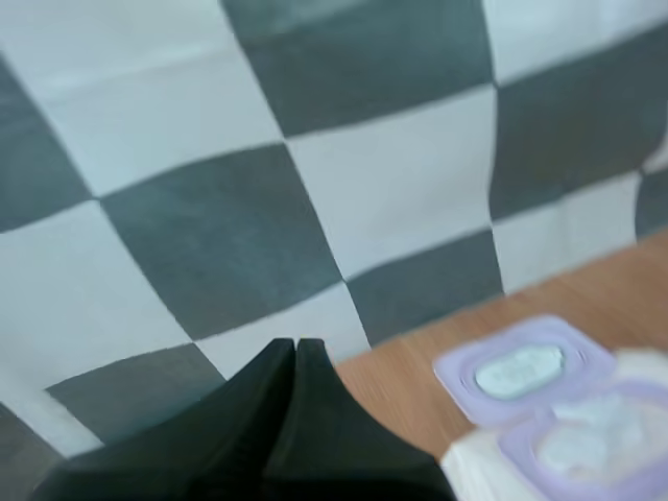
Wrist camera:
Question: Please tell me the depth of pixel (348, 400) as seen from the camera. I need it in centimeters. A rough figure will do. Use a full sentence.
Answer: Pixel (348, 400) has a depth from the camera of 8 centimeters.

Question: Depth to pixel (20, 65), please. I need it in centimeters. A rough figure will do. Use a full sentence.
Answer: Looking through the camera, pixel (20, 65) is about 26 centimeters away.

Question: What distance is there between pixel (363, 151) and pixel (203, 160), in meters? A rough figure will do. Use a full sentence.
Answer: Between pixel (363, 151) and pixel (203, 160), the distance is 0.12 meters.

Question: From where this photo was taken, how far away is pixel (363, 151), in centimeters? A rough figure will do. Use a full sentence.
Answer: Measured from the camera, pixel (363, 151) is 31 centimeters away.

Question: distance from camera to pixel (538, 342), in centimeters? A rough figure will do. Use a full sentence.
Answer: From the viewpoint of this photo, pixel (538, 342) is 30 centimeters away.

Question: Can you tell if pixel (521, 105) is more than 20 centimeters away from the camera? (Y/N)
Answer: Y.

